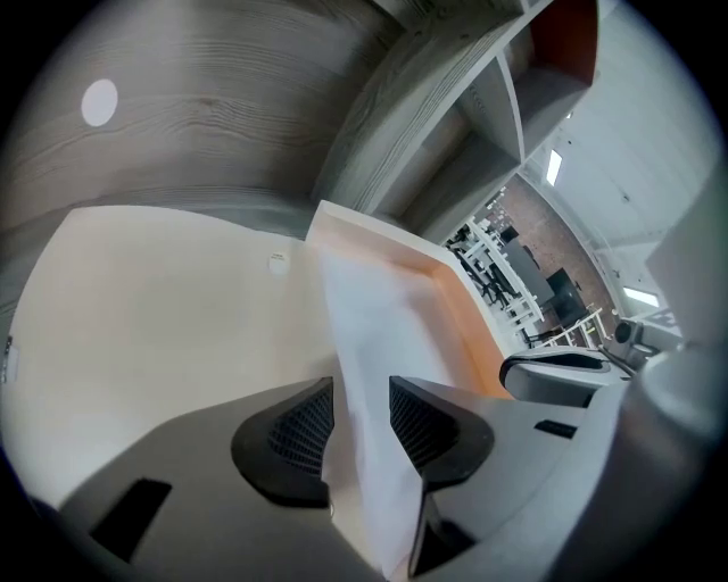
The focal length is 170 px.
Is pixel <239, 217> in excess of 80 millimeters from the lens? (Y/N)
Y
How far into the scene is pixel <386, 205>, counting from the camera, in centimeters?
It's about 37.1 centimeters away.
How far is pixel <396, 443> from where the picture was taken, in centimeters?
Looks like 11.3 centimeters.
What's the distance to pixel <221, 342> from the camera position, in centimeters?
That's 9.5 centimeters.
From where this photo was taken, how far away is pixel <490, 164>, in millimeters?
Close to 243 millimeters.
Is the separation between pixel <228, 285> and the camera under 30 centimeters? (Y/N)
Y
